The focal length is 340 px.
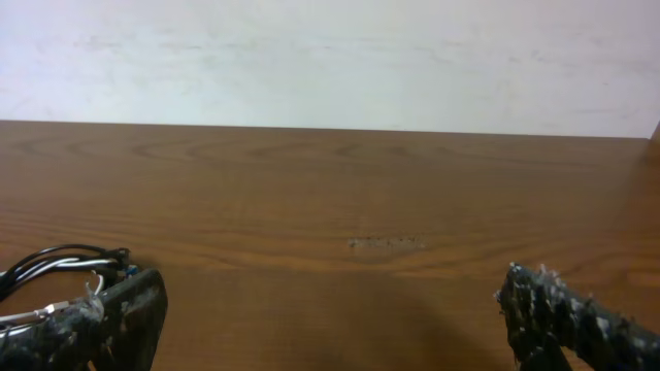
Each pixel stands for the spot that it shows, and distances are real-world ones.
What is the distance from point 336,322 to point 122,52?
21.96 inches

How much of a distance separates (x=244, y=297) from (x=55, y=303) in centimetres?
16.5

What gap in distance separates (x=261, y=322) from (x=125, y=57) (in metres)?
0.517

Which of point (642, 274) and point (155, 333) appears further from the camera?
point (642, 274)

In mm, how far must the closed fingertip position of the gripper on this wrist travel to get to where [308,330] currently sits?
192

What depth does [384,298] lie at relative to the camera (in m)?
0.294

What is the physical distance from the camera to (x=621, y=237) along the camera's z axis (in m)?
0.360

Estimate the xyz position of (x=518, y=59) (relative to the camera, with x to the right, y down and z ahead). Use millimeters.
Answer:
(306, -200, 532)

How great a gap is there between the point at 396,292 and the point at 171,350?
0.620ft

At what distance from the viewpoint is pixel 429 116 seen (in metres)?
0.588

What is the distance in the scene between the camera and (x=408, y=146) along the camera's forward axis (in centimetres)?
54.9

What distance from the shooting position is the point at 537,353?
8.2 centimetres

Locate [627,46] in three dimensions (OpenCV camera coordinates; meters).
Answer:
(0.466, -0.213, 0.515)

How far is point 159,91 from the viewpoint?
58.6cm

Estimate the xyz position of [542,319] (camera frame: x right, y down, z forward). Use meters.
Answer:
(0.051, 0.032, 0.078)

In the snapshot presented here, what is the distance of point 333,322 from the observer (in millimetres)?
274

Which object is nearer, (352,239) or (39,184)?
(352,239)

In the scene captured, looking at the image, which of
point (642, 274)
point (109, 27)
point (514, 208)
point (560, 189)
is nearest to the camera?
point (642, 274)

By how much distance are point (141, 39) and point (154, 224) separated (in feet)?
1.120

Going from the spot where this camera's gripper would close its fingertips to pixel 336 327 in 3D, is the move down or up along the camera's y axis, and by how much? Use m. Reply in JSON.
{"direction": "down", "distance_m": 0.081}

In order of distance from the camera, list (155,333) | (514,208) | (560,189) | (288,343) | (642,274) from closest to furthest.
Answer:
(155,333)
(288,343)
(642,274)
(514,208)
(560,189)

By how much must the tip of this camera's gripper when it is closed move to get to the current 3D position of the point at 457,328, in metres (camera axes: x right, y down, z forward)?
(0.106, 0.082, 0.174)

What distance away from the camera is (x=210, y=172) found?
477 mm

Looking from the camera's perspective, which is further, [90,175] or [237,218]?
[90,175]

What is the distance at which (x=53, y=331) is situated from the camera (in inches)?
2.49

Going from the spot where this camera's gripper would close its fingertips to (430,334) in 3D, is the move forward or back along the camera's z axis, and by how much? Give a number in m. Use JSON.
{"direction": "forward", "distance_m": 0.169}

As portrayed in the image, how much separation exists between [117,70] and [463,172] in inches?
23.29
